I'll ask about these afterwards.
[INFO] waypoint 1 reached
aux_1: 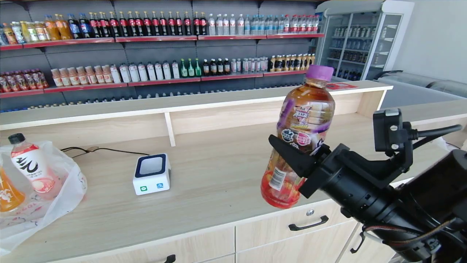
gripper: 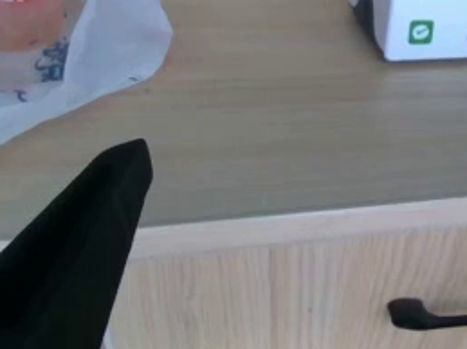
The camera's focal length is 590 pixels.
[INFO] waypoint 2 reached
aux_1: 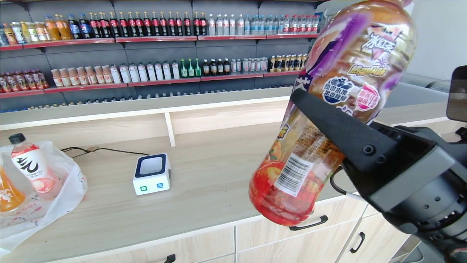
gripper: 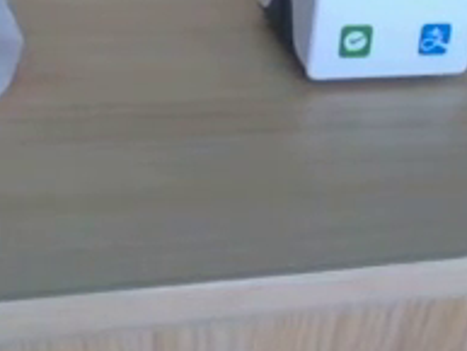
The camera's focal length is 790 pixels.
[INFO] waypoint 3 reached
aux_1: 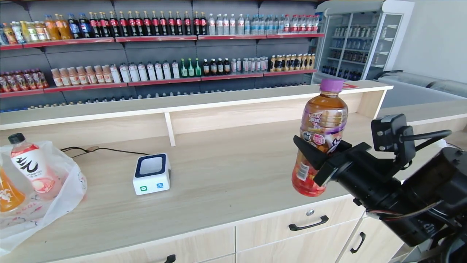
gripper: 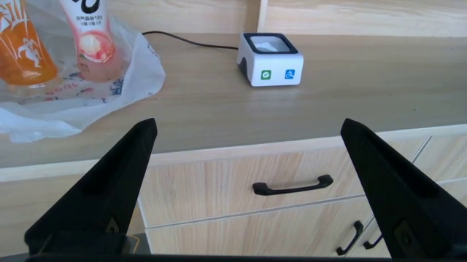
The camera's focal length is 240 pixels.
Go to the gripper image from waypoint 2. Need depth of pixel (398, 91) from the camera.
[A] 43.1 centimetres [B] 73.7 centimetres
[A]
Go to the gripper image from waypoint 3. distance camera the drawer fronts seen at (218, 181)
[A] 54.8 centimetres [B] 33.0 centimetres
[B]
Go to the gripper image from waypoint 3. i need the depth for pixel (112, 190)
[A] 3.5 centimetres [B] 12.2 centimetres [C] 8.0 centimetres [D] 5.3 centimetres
[C]
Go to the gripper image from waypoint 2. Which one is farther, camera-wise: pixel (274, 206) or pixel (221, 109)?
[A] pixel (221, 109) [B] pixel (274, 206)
[A]
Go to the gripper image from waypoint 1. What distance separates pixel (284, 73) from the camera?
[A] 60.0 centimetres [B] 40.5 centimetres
[B]
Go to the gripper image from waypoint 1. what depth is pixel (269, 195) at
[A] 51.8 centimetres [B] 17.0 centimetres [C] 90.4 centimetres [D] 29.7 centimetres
[D]
